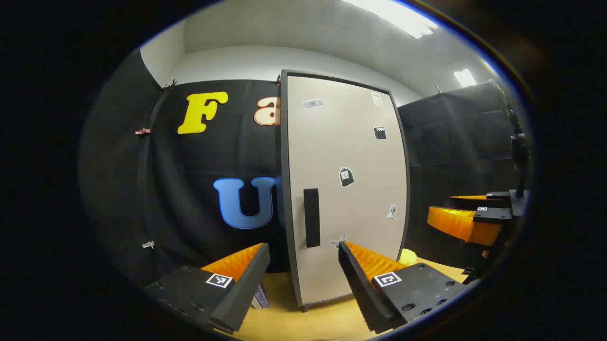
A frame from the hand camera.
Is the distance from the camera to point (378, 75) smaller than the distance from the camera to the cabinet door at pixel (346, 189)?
no
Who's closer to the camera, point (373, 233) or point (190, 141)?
Closer: point (373, 233)
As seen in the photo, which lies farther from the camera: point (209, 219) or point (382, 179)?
Point (209, 219) is further.
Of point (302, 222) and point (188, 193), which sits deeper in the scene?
Point (188, 193), by depth.
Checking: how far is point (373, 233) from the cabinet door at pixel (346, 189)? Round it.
17 cm
